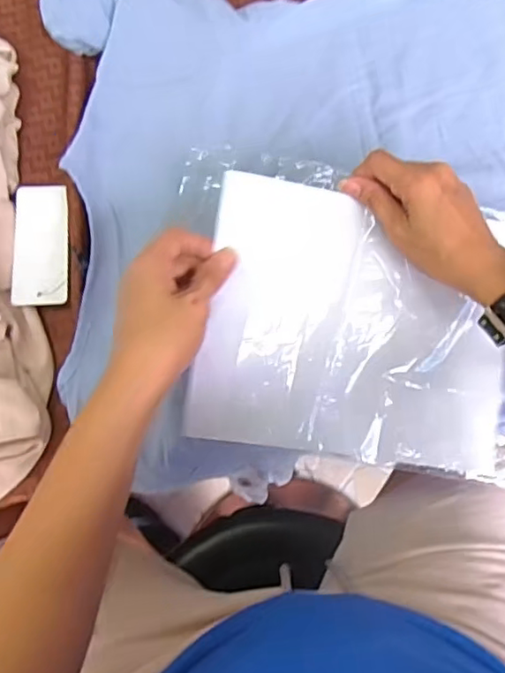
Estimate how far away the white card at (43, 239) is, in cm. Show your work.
Opposite edges: (39, 186), (39, 307)
Real size ≈ 11.0 cm
Size in pixels = 307 - 186 = 121 px
Focal length ≈ 570 px
Depth = focal length * real size / size in pixels = 570 * 11.0 / 121 = 51.8 cm
